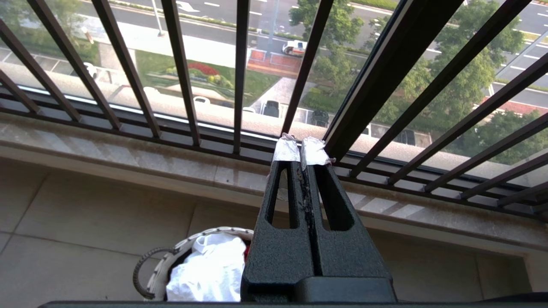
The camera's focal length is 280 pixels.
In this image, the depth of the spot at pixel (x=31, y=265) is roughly 792 mm.
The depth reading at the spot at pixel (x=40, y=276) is 784 mm.
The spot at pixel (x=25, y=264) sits 792 mm from the camera.
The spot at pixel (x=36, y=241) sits 815 mm from the camera.
